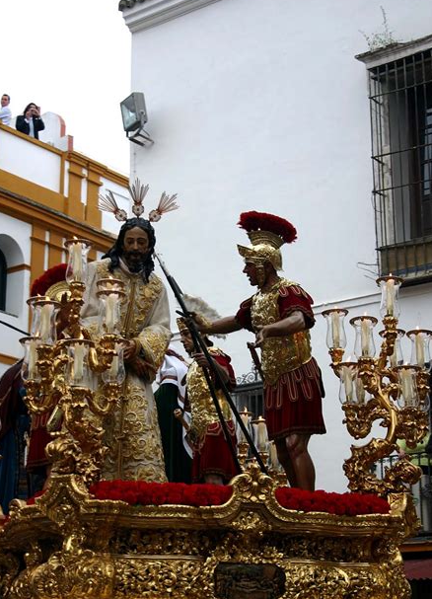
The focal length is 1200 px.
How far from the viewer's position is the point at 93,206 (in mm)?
20096

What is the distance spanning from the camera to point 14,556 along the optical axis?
21.0ft

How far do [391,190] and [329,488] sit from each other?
3026 mm

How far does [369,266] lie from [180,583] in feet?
21.7

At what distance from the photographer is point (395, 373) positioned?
6.99 metres

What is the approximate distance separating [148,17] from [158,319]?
8.00m

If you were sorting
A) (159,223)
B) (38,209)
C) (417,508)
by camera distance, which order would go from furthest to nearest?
(38,209)
(159,223)
(417,508)

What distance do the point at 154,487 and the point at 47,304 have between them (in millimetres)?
1179

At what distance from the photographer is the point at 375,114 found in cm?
1224

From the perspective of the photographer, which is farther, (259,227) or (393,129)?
(393,129)

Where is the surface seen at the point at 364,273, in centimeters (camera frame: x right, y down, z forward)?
(149, -26, 1198)

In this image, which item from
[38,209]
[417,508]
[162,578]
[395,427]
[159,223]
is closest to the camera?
[162,578]

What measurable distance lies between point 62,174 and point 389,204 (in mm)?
8853

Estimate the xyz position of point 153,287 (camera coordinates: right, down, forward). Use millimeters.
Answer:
(-385, -73, 7350)

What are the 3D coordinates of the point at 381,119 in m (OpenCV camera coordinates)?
(1.69, -1.84, 12.21)

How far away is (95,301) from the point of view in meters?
7.20

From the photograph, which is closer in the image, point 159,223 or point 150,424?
point 150,424

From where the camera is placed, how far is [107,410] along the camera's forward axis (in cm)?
616

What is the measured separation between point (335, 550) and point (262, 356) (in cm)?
152

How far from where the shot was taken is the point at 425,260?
457 inches

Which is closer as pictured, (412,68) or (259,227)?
(259,227)

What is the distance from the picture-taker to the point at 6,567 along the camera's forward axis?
6.49 meters

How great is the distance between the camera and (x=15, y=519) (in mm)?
5992
